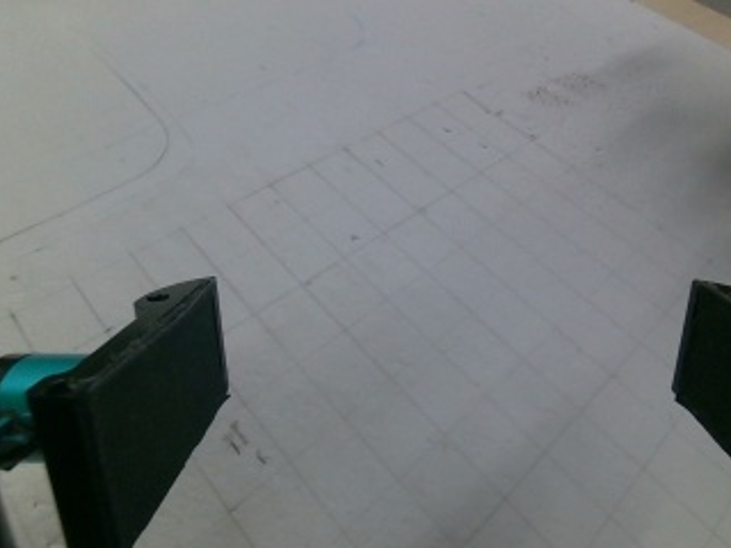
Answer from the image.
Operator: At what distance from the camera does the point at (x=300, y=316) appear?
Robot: Approximately 171 mm
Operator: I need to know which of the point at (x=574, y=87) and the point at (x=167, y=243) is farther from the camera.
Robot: The point at (x=574, y=87)
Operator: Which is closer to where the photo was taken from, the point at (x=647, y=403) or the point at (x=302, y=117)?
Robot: The point at (x=647, y=403)
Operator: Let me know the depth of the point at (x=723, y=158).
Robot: Approximately 243 mm
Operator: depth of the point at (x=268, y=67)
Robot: Approximately 256 mm
